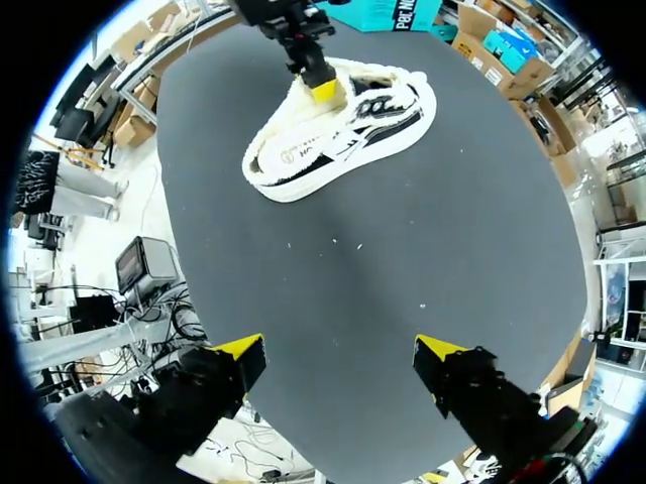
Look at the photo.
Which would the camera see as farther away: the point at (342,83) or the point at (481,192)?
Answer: the point at (481,192)
